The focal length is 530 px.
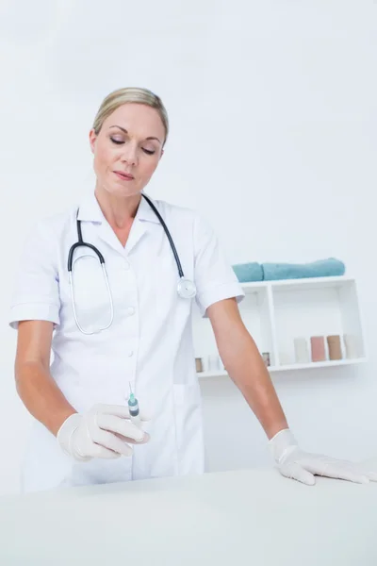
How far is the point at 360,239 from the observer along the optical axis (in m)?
2.52

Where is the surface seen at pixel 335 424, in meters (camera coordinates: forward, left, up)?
(2.32, -0.64, -0.62)

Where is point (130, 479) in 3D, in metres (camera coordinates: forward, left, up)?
(1.21, 0.13, -0.45)

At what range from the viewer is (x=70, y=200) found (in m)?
2.43

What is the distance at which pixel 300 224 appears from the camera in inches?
98.1

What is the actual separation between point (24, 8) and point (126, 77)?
0.57m

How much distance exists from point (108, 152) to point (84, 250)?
0.26 m

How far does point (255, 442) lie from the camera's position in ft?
7.45

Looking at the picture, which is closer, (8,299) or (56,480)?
(56,480)

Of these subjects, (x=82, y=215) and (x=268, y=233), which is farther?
(x=268, y=233)

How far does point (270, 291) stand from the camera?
2195 millimetres

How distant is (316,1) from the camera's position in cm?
270

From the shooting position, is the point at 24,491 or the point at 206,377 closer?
the point at 24,491

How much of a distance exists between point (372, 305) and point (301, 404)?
57 centimetres

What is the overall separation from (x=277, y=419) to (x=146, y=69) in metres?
1.95

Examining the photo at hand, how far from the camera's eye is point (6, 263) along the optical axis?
233cm

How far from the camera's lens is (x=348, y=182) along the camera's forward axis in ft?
8.44

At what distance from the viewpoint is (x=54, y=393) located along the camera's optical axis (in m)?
1.09

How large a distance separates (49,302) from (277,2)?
7.17 feet

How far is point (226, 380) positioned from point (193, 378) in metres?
0.96

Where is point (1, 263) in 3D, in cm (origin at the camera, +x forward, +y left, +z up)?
(233, 82, 8)
